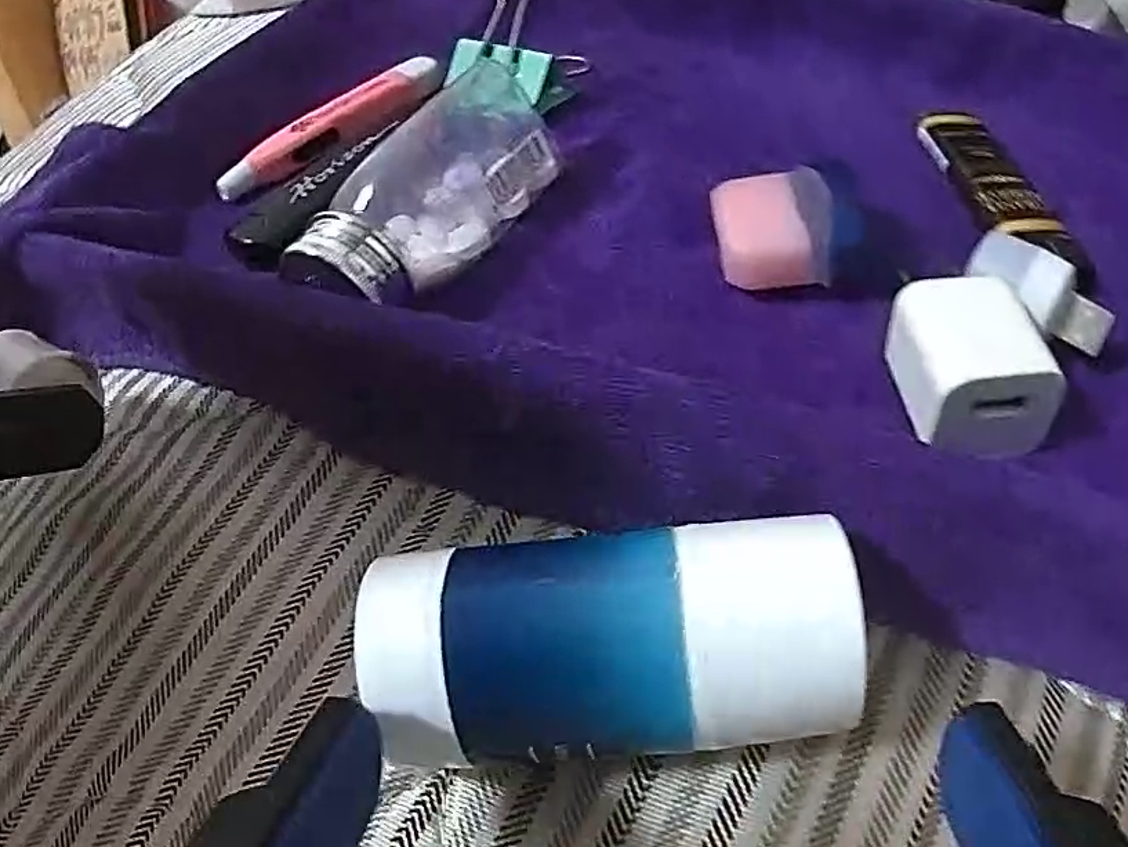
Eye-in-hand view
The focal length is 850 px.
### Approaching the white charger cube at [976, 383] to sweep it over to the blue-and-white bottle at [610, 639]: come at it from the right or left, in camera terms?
right

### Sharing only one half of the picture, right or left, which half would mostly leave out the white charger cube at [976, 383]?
left

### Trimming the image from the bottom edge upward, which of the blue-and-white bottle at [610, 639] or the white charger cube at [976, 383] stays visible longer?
the white charger cube

